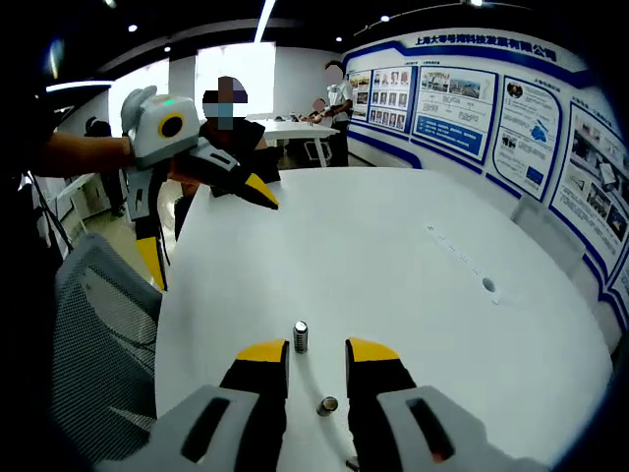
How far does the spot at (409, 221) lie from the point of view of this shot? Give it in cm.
50.0 centimetres.
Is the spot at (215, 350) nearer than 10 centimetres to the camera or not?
No.
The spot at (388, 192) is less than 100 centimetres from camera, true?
Yes.
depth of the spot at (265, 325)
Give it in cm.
25.6 centimetres.
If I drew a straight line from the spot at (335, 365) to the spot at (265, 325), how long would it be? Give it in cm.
10.5 centimetres.
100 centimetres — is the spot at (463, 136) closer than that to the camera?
No.
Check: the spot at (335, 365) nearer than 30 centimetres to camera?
Yes.
